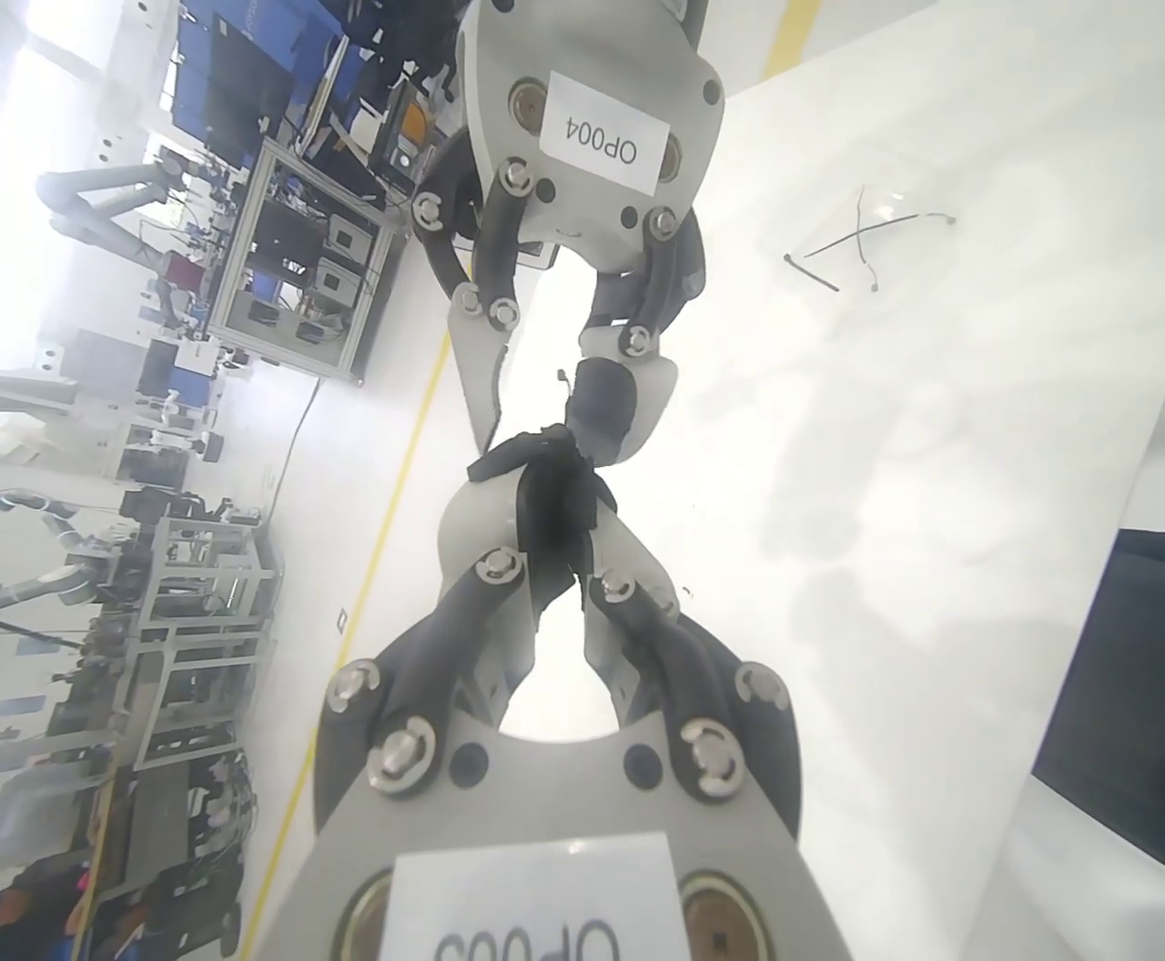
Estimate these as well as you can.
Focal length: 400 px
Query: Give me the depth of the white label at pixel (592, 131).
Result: 109 millimeters
